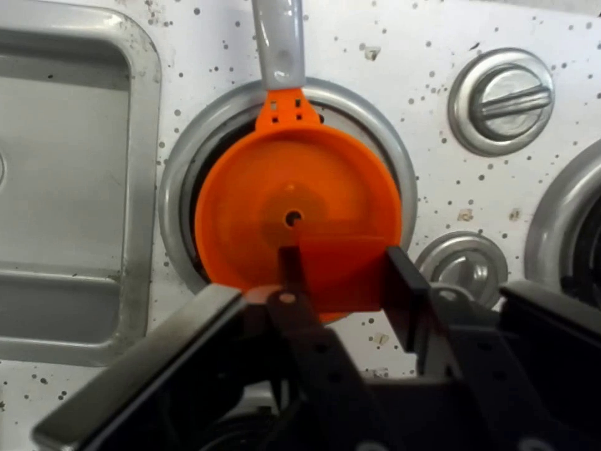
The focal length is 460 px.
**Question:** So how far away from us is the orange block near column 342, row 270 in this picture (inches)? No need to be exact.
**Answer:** The camera is 7 inches from the orange block near column 342, row 270.

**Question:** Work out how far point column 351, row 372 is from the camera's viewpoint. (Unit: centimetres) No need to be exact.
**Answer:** Estimated at 9 centimetres.

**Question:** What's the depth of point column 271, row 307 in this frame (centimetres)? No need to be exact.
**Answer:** Estimated at 12 centimetres.

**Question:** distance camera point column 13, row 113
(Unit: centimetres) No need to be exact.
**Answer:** The depth is 28 centimetres.

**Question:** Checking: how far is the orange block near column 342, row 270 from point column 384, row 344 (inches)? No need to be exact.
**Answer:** roughly 5 inches

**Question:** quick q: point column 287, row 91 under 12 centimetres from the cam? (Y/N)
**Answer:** N

